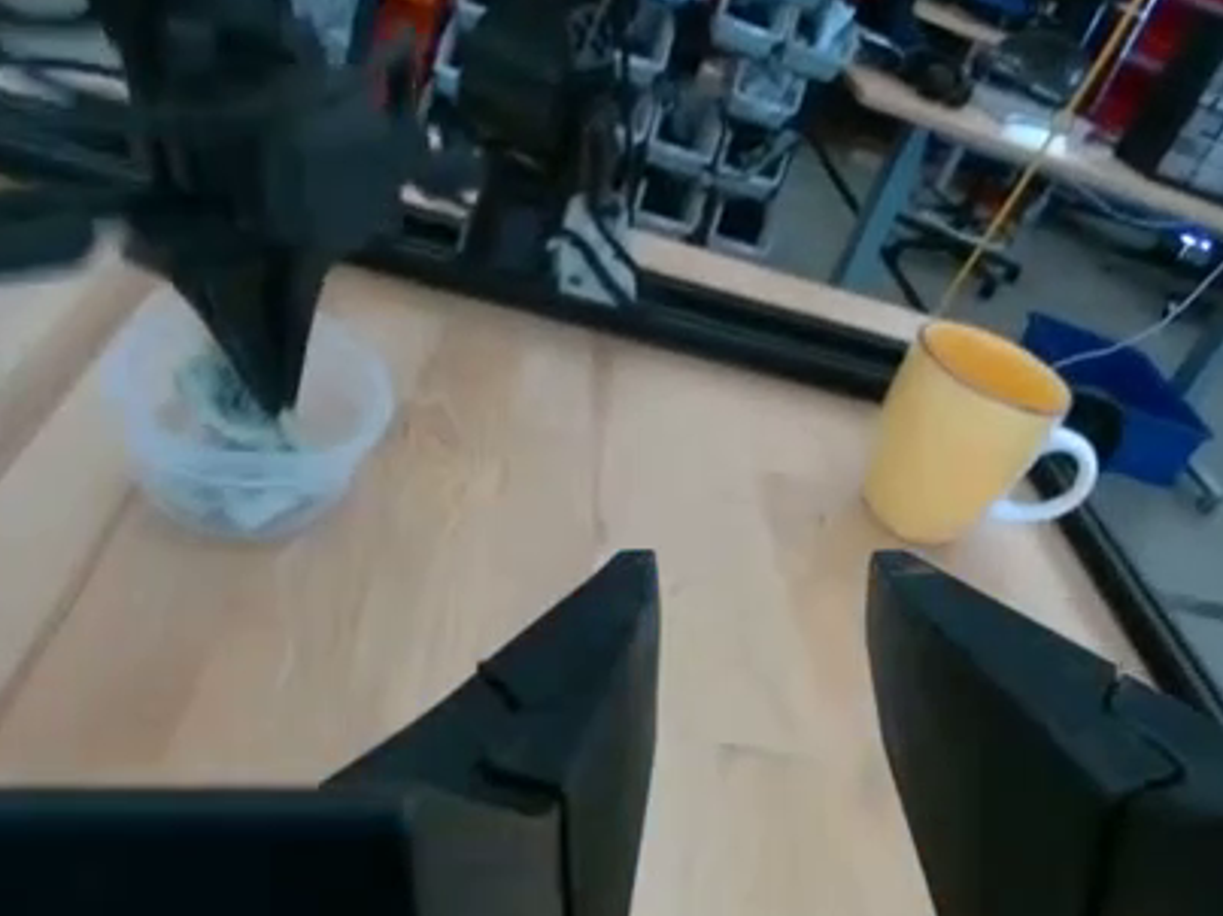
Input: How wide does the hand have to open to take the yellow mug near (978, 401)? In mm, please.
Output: About 115mm
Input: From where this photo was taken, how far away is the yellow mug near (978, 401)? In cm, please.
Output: About 47.5cm
